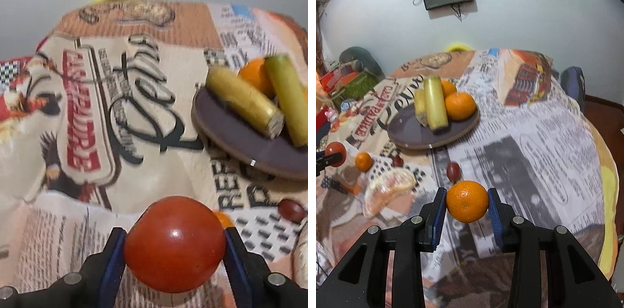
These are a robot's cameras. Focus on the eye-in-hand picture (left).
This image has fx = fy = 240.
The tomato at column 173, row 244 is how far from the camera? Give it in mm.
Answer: 95 millimetres.
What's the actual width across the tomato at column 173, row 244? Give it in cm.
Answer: 4.3 centimetres.
